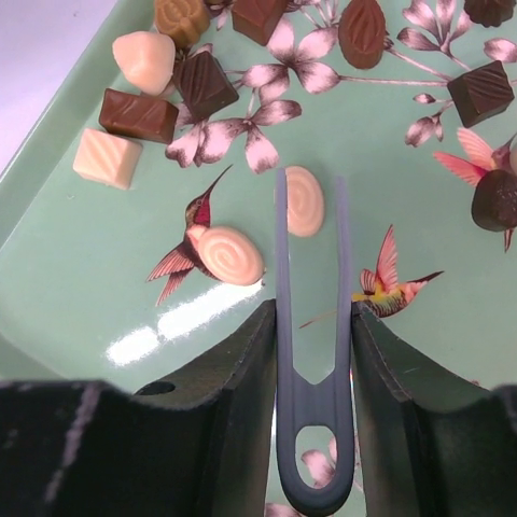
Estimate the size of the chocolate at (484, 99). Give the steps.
Physical span ≈ 2.6 cm
Endpoints: (472, 70), (492, 116)
Span in pixels = √((492 - 472)² + (116 - 70)²) = 50 px
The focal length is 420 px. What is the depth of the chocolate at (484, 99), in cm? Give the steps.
Depth = focal length · physical span / span in pixels = 420 · 2.6 / 50 = 21.8 cm
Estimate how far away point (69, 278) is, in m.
0.228
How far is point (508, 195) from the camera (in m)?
0.219
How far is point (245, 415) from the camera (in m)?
0.077
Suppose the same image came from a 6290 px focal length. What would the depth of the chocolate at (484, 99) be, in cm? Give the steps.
Depth = focal length · physical span / span in pixels = 6290 · 2.6 / 50 = 327.1 cm
